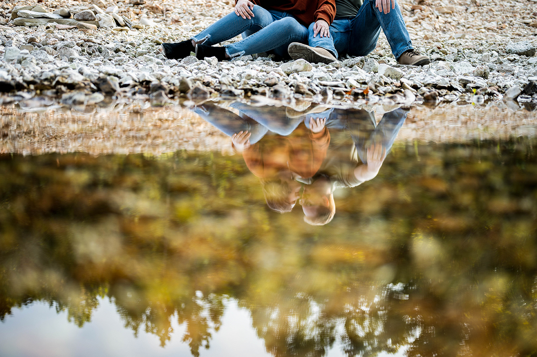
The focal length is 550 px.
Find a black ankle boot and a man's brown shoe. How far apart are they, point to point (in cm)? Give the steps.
Black ankle boot: at (177, 50), depth ≈ 301.0 cm
Man's brown shoe: at (310, 53), depth ≈ 289.7 cm
Gap in the image plane ≈ 72.2 cm
Depth gap = 301.0 - 289.7 = 11.3 cm
Total distance = √(gap in the image plane² + depth gap²) = √(72.2² + 11.3²) = 73.1 cm
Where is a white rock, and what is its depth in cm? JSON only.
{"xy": [37, 15], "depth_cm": 411.1}
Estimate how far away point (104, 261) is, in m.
1.25
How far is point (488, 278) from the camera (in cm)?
126.0
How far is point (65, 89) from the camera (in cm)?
225.7
